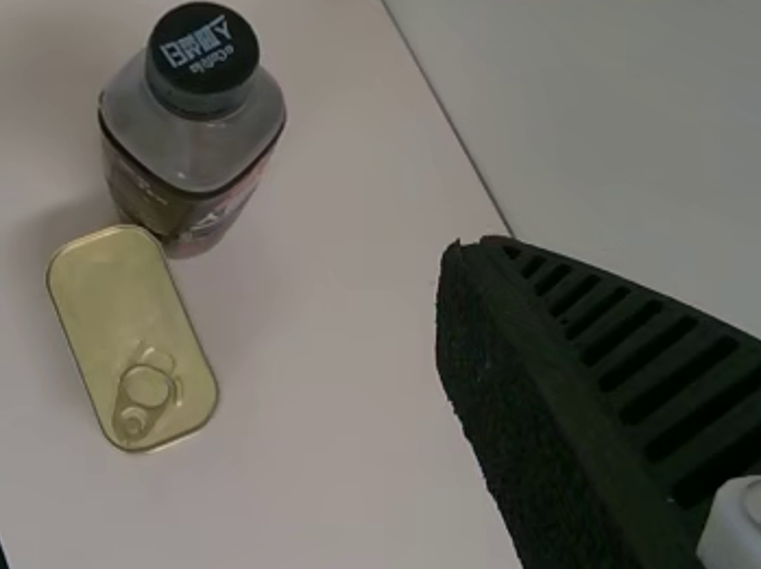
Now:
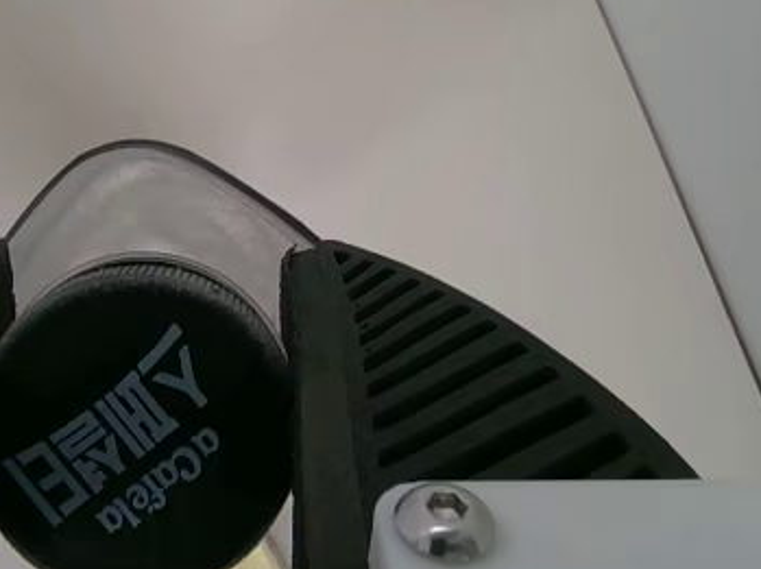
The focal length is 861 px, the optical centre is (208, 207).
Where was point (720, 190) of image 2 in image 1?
[467, 102]
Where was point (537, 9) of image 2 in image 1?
[342, 5]
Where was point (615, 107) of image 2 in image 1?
[399, 63]
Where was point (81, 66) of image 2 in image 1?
[33, 41]
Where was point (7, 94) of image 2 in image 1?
out of view
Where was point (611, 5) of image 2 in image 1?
[389, 0]
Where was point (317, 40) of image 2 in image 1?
hidden
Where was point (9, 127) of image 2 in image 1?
out of view
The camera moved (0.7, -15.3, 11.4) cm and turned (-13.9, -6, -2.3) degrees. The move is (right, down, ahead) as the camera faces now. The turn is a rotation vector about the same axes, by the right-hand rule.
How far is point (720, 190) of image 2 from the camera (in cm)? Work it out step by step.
Match in image 1: (467, 102)
Lens distortion: small
Without the rotation = (467, 102) rotated by (13.9, 6, 2.3) degrees = (598, -116)
Disparity in y = -116 - 190 = -306 px
Pixels from centre = -116 - 207 = -323 px
Depth = (focal length × move down - pixels from centre × move ahead) / disparity = (861 × (-15.3) - (-323) × 11.4) / (-306) = (-13173.3 - (-3682.2)) / (-306) = -9491.1 / (-306) = 31.0 cm
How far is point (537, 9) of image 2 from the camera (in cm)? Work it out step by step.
Match in image 1: (342, 5)
Lens distortion: small
Without the rotation = (342, 5) rotated by (13.9, 6, 2.3) degrees = (468, -234)
Disparity in y = -234 - 9 = -243 px
Pixels from centre = -234 - 207 = -441 px
Depth = (focal length × move down - pixels from centre × move ahead) / disparity = (861 × (-15.3) - (-441) × 11.4) / (-243) = (-13173.3 - (-5027.4)) / (-243) = -8145.9 / (-243) = 33.5 cm
